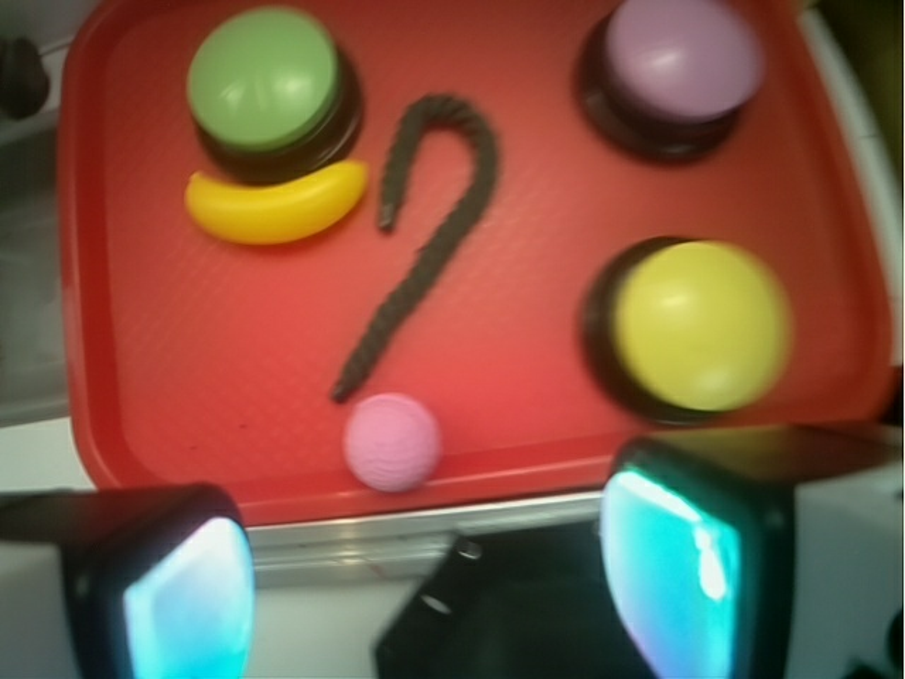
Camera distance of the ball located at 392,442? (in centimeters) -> 19.1
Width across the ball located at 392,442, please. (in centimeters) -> 4.1
